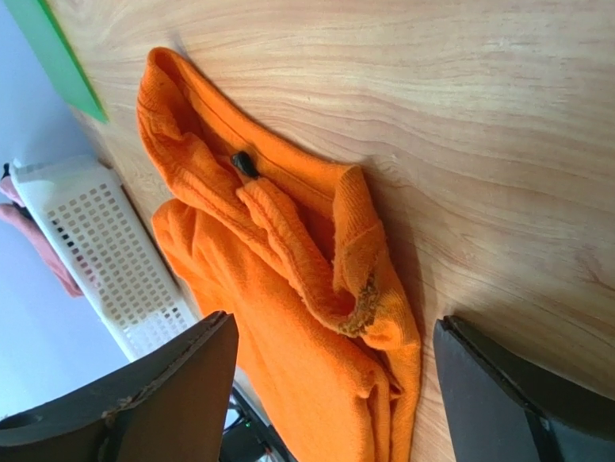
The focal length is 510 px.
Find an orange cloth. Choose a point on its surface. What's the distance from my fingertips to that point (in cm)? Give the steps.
Where the fingertips would meet: at (334, 319), depth ≈ 14.9 cm
Orange cloth: at (253, 235), depth ≈ 19.8 cm
Forward = object depth - fingertip depth = 19.8 - 14.9 = 4.9 cm
Right of the fingertips ≈ -3.2 cm
Down from the fingertips ≈ -2.7 cm
Total distance = √(forward² + right² + down²) = √(4.9² + (-3.2)² + (-2.7)²) = 6.4 cm
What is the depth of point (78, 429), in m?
0.07
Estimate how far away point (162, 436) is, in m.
0.09
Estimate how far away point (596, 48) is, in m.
0.07
